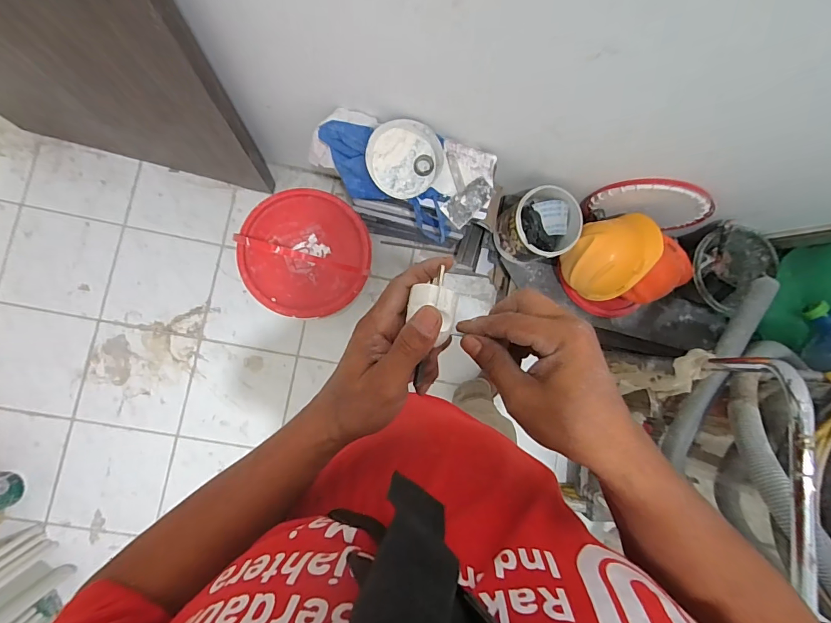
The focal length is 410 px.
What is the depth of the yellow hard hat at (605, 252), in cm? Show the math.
Edges: (648, 216), (574, 290)
Actual size ≈ 28.7 cm
Size in pixels = √((648 - 574)² + (290 - 216)²) = 105 px
Depth = focal length × actual size / size in pixels = 410 × 28.7 / 105 = 112.1 cm
